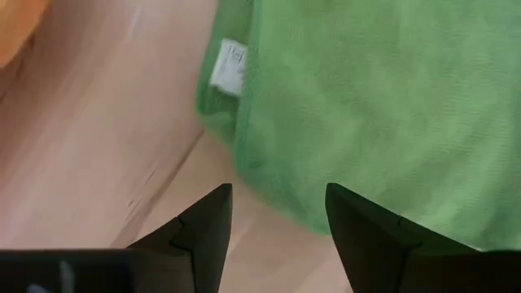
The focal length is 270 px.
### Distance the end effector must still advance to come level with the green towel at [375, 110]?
1.4 in

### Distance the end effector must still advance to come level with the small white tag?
1.1 in

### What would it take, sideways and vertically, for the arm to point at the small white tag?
left by 0.9 in and up by 1.9 in

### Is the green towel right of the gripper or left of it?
right

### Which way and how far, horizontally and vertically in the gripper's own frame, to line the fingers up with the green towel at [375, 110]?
right by 1.9 in and up by 1.0 in

